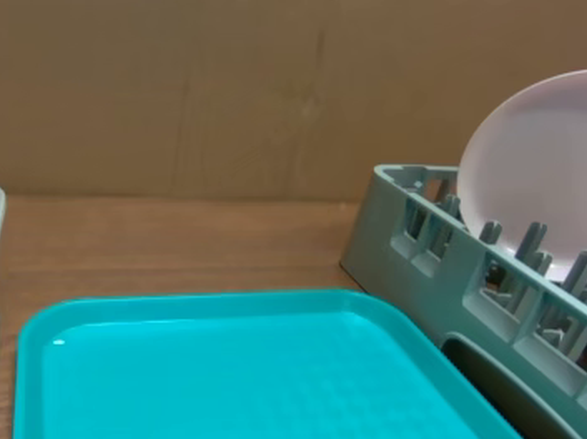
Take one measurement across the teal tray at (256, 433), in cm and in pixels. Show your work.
True span ≈ 30.9 cm
Edges: (14, 432), (513, 429)
Span in the image = √((513 − 14)² + (432 − 429)²) = 499 px
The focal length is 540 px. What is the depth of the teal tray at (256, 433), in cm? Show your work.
Distance = focal length × true span ÷ span in the image = 540 × 30.9 ÷ 499 = 33.4 cm
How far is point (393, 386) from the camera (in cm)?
39.2
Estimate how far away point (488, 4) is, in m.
0.616
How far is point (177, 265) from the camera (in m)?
0.505
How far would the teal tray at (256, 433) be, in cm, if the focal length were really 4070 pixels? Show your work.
Distance = focal length × true span ÷ span in the image = 4070 × 30.9 ÷ 499 = 252.0 cm
